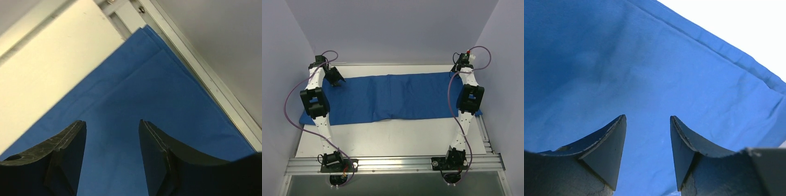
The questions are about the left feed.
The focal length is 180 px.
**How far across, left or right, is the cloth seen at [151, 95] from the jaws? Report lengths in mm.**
right: 43 mm

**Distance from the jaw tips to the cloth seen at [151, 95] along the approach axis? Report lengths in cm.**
about 4.3 cm

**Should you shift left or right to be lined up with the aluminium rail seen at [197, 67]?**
right

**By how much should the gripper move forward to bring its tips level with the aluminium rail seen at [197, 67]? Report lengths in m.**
about 0.070 m

